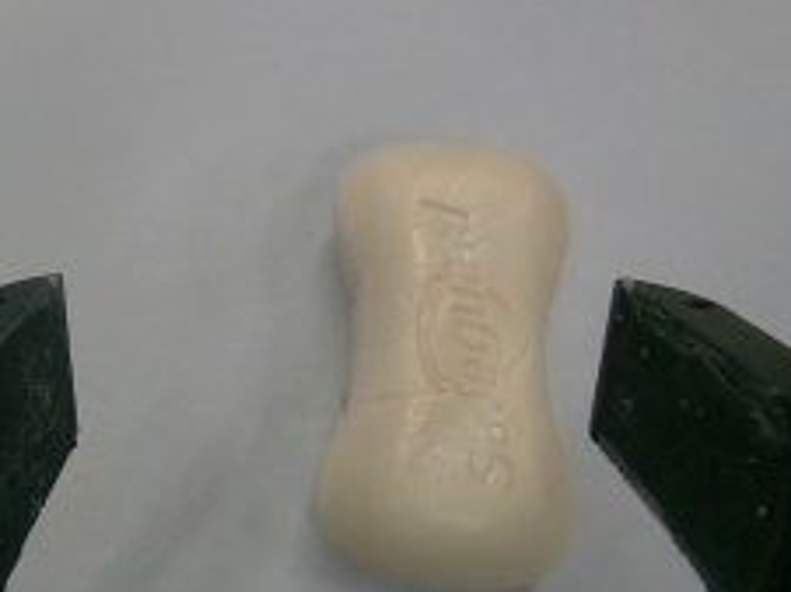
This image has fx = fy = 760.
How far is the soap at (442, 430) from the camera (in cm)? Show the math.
Real span ≈ 8.8 cm
Edges: (442, 145), (442, 586)
Apparent span = 586 − 145 = 441 px
Distance = focal length × real span ÷ apparent span = 760 × 8.8 ÷ 441 = 15.2 cm
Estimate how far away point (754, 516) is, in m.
0.08
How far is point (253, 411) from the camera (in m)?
0.17
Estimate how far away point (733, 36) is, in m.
0.20
